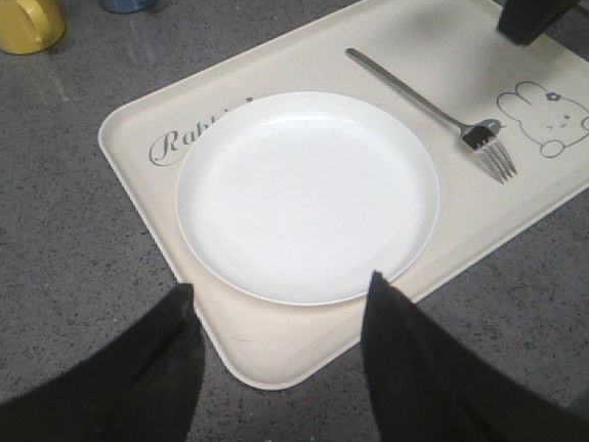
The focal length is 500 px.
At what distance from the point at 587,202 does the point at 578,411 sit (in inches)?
5.72

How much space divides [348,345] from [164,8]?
1.289ft

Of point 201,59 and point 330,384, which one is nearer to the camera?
point 330,384

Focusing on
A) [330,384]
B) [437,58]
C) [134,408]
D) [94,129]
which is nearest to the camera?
[134,408]

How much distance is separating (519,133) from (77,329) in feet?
1.142

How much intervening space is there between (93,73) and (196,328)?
416 millimetres

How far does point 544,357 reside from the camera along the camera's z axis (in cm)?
30.1

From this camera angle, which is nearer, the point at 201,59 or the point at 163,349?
the point at 163,349

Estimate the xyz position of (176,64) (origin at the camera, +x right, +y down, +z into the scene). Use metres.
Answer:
(-0.109, -0.145, 0.459)

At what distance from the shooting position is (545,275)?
329mm

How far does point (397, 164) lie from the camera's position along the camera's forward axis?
1.236 feet

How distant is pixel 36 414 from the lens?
2.63 inches

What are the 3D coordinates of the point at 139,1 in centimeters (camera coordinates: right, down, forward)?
(-15.6, -22.0, 49.9)

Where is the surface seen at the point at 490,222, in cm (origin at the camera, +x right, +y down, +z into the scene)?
(13.5, 0.1, 35.1)

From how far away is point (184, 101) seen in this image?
42.9cm

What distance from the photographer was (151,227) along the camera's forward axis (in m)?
0.349

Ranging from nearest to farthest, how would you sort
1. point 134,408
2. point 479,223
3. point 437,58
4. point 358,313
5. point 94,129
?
point 134,408 < point 358,313 < point 479,223 < point 94,129 < point 437,58

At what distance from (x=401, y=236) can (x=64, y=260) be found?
0.232 metres

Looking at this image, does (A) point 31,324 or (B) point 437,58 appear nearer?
(A) point 31,324

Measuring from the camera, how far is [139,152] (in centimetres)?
39.8

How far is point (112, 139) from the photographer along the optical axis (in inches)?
15.81

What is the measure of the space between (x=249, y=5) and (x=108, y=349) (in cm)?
48.5

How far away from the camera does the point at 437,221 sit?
35.4cm
